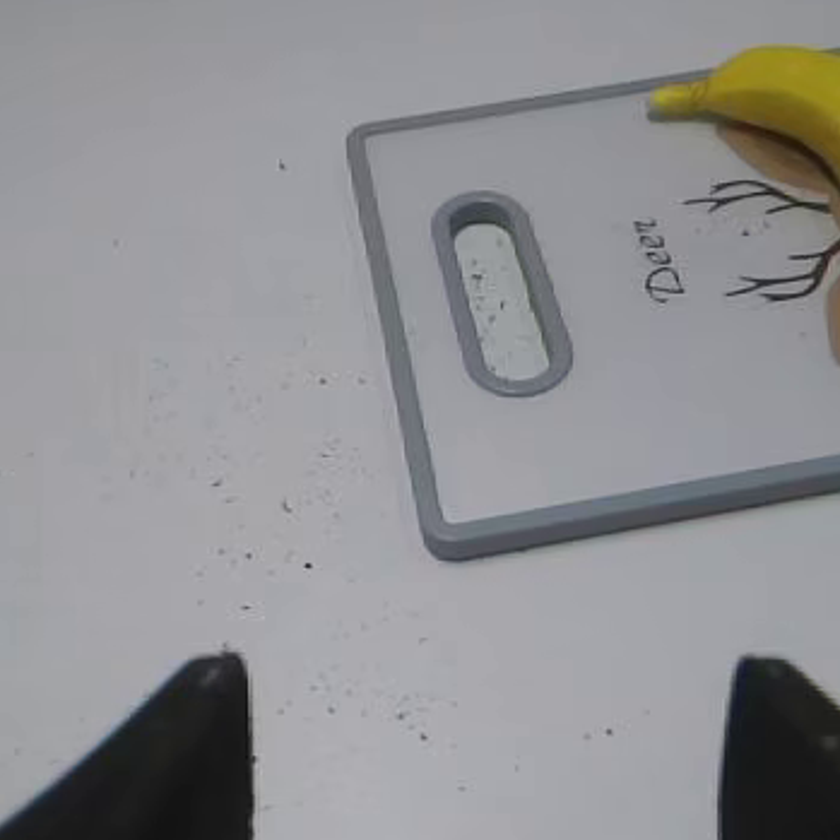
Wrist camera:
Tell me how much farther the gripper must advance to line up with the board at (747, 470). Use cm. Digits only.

27.2

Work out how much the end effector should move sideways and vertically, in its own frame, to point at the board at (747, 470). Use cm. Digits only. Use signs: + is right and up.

(9.2, -8.0)

